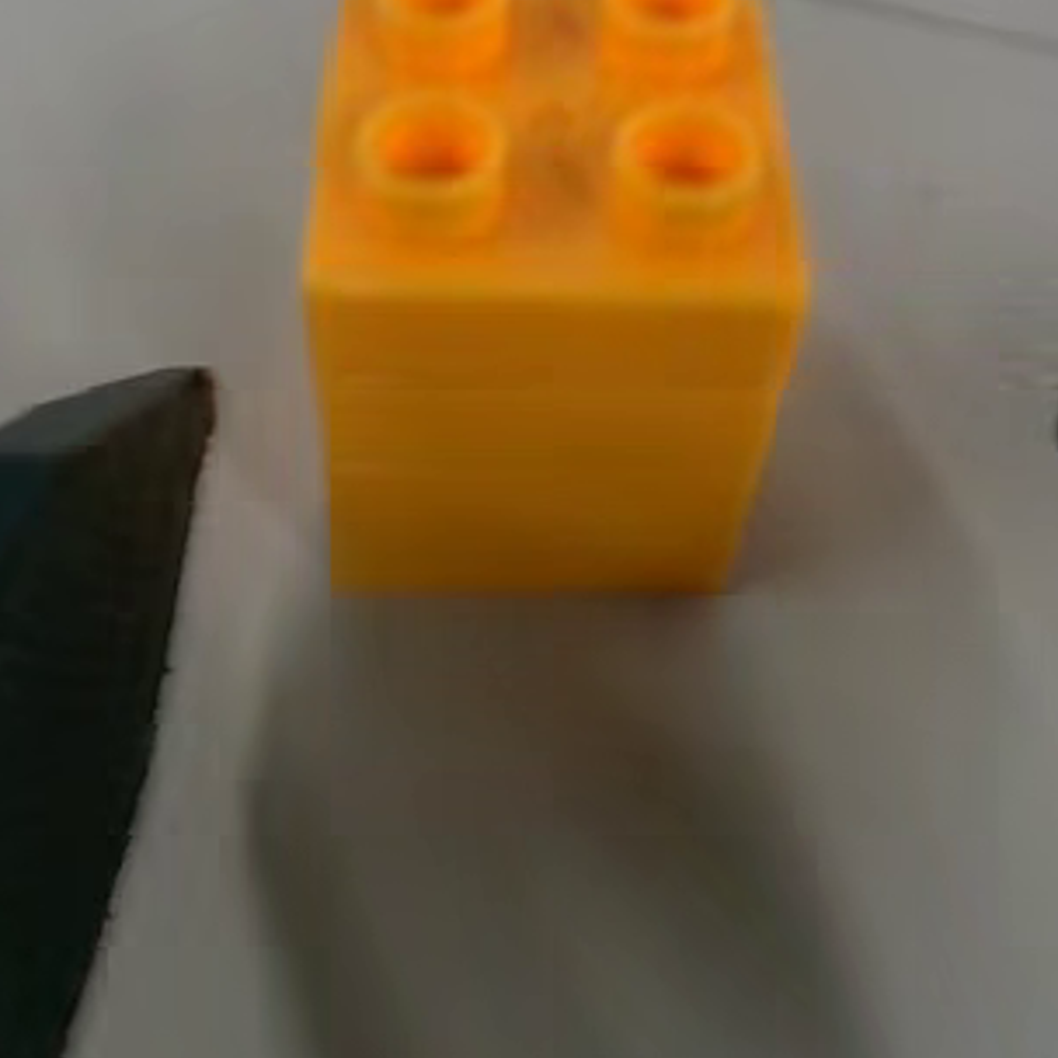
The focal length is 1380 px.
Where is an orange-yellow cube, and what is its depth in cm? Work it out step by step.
Location: (558, 283)
Edge pixels: (301, 269), (809, 269)
Apparent size = 809 - 301 = 508 px
Physical size: about 3.3 cm
Distance = focal length * physical size / apparent size = 1380 * 3.3 / 508 = 9.0 cm
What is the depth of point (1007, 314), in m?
0.136
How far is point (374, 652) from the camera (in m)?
0.113
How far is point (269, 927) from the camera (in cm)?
9.8
